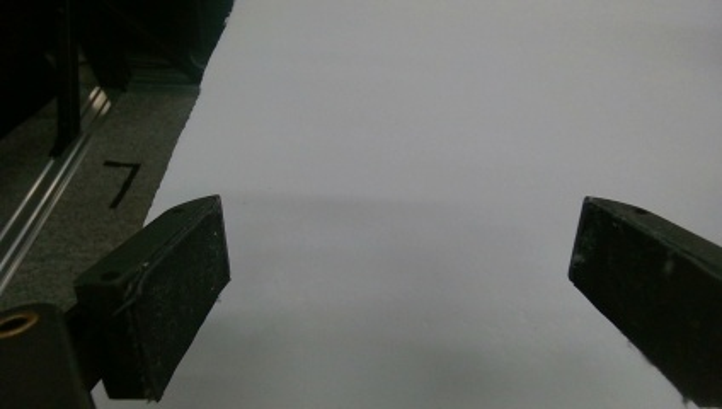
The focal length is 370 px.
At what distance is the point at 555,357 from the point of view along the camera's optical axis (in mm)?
141

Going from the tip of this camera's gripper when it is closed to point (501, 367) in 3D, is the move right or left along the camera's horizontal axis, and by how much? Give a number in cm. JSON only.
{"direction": "right", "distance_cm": 4.3}

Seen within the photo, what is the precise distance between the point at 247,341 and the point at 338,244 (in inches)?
2.18

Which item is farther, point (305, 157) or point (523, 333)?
point (305, 157)

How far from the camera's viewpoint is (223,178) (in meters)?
0.194

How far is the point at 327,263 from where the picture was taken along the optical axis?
0.165 m

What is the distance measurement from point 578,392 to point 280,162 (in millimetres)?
167

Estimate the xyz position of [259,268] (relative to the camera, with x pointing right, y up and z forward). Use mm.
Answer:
(-45, -28, 163)

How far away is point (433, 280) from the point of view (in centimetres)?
16.0

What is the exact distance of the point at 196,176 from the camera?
19.6 centimetres

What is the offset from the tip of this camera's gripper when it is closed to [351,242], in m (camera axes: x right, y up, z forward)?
(-0.014, -0.010, 0.058)

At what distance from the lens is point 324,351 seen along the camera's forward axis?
14.2cm

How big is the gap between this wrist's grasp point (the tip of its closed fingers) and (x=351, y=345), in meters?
0.057

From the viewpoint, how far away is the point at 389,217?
18.0cm

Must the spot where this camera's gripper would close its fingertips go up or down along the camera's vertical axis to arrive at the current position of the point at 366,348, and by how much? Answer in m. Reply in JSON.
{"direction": "down", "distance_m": 0.048}

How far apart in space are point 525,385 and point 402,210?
0.089 metres

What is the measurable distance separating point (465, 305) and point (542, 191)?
82mm

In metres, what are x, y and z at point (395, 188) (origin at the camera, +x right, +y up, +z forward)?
(0.018, 0.009, 0.191)

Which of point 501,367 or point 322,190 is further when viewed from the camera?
point 322,190

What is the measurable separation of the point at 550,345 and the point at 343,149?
136mm

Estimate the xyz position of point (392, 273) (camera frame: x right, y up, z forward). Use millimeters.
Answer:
(14, -30, 162)

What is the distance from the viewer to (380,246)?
171mm

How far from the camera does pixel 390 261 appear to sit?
0.544 feet

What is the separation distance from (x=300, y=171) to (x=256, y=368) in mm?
99
